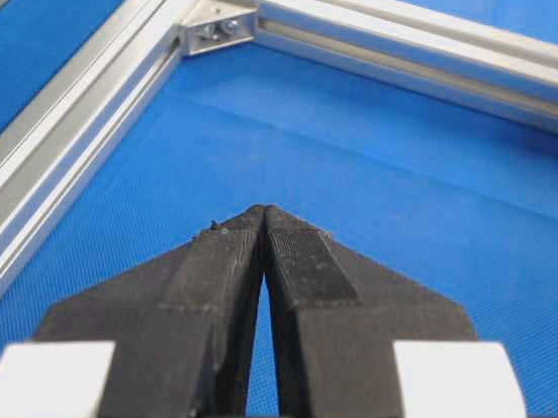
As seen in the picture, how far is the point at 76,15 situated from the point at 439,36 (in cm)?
18.7

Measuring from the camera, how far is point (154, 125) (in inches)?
11.46

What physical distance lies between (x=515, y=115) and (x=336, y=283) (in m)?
0.239

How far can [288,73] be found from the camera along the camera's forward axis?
0.317 meters

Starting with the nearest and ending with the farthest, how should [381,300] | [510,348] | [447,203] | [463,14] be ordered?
[381,300] → [510,348] → [447,203] → [463,14]

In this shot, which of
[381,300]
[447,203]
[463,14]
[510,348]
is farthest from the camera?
[463,14]

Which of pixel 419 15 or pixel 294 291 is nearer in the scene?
pixel 294 291

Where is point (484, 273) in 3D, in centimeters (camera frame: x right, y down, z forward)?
(8.0, 2.5, 25.4)

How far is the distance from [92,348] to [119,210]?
0.198 metres

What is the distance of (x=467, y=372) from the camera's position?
68 millimetres

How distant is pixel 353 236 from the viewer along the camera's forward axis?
261 mm

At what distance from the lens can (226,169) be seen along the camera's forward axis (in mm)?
278

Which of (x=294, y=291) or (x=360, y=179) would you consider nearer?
(x=294, y=291)

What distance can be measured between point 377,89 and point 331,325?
0.254 m

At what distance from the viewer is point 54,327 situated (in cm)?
7.3

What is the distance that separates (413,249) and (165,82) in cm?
14.2

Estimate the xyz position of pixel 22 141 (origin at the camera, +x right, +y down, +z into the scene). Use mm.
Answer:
(-102, -27, 251)

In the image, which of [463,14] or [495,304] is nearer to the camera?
[495,304]

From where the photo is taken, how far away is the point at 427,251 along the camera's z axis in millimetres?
259

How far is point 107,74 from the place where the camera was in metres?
0.275

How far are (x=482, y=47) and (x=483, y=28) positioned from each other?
0.034 feet

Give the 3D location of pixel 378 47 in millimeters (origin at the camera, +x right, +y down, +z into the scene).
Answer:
(46, -75, 300)

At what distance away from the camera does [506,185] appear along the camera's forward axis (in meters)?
0.282
